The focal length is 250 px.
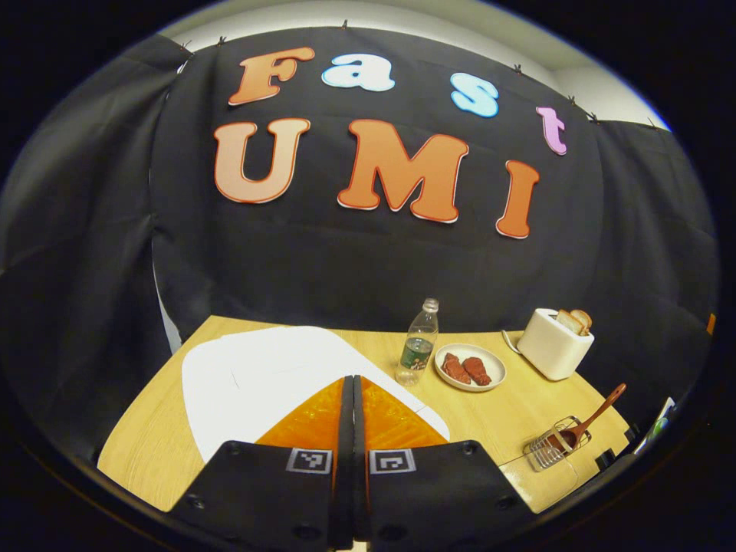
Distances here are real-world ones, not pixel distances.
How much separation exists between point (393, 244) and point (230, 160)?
58.3cm

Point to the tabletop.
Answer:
(152, 452)

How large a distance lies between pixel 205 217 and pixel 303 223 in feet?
1.120

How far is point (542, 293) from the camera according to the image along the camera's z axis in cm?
81.2

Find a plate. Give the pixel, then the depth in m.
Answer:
[471, 368], 0.532 m

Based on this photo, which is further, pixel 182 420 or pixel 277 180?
pixel 277 180

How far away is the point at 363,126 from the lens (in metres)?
0.573

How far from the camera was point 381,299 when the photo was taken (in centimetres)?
76.2

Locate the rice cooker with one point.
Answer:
[260, 376]

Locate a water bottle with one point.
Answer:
[418,345]

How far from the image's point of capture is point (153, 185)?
21.59 inches

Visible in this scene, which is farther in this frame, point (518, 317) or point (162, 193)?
point (518, 317)

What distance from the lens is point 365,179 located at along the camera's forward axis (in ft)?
2.066

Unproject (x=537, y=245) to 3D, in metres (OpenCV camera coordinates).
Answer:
(0.625, -0.128, 0.743)

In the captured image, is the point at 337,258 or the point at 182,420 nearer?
the point at 182,420

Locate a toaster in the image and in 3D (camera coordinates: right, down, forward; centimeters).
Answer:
[555, 343], at (50.2, 19.9, 48.7)

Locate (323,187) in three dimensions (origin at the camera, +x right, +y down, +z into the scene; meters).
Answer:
(-0.119, -0.280, 0.634)

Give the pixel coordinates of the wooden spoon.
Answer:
(593,418)

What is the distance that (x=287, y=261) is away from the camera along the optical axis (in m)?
0.704

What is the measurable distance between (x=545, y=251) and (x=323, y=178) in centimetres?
83.3

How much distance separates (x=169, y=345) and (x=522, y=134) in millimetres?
1669

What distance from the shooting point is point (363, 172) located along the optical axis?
0.623 meters

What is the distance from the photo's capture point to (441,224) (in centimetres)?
69.3
